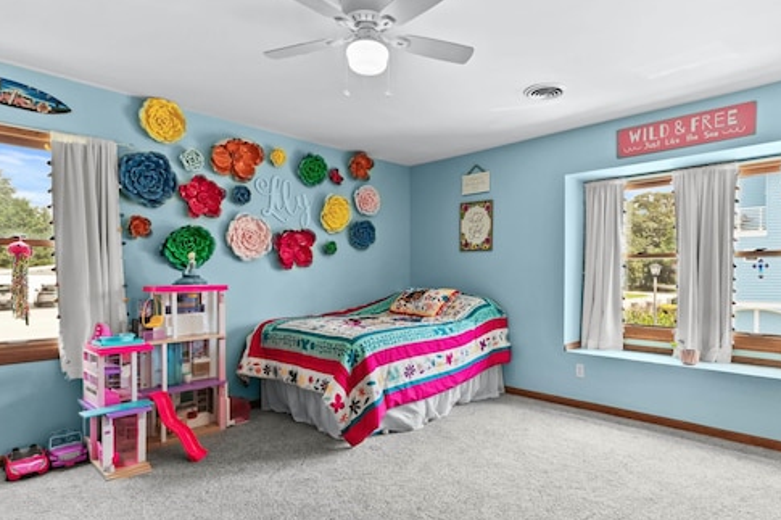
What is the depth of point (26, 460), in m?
2.73
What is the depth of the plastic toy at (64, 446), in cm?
289.8
